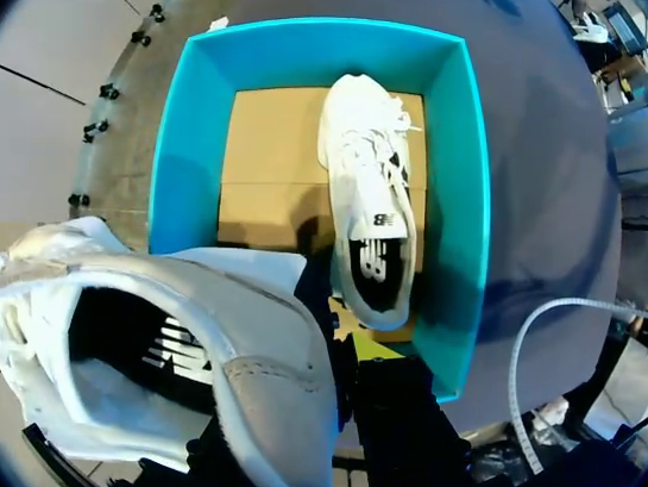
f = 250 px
> Distance from camera to the surface at column 276, row 93: does it exceed 20 cm? Reply YES or NO.
YES
> Distance from camera to the surface at column 464, row 260: does it exceed 13 cm? Reply YES or NO.
YES
> Distance from camera to the surface at column 461, row 435: does it exceed 70 cm? Reply YES or NO.
NO
> Distance from camera to the surface at column 282, row 93: does it exceed 14 cm? Reply YES or NO.
YES
> Distance from camera to the surface at column 401, row 332: does it exceed 20 cm? Reply YES or NO.
YES
> Distance from camera to the surface at column 366, row 310: does it exceed 45 cm? Reply YES or NO.
NO
